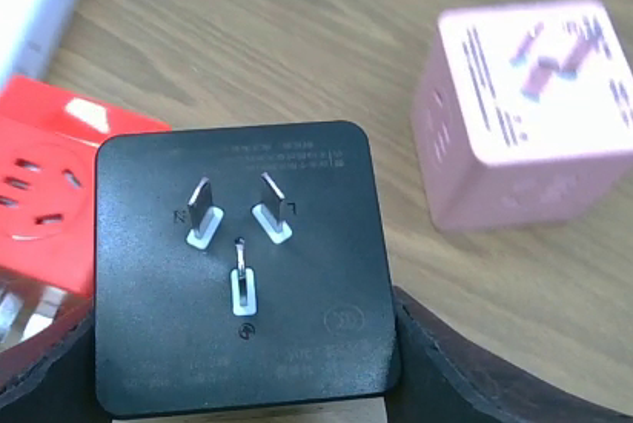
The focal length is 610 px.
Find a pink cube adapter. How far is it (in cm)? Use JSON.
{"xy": [532, 105], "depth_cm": 19.4}
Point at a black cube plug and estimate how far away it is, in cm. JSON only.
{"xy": [237, 268], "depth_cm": 12.3}
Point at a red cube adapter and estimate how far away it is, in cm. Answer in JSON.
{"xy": [26, 197], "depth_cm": 17.4}
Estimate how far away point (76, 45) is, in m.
0.268
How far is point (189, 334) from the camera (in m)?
0.119
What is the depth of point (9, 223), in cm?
17.1
